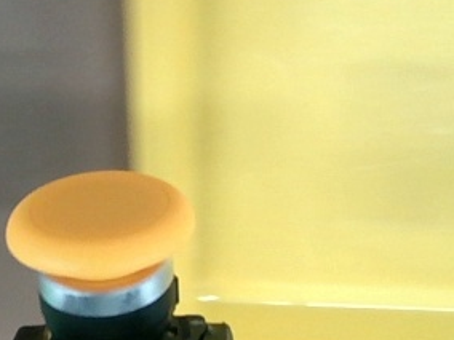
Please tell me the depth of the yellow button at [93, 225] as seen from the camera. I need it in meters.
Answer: The z-distance from the camera to the yellow button at [93, 225] is 0.123 metres.
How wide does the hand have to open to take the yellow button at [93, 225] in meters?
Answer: The width across the yellow button at [93, 225] works out to 0.038 metres.
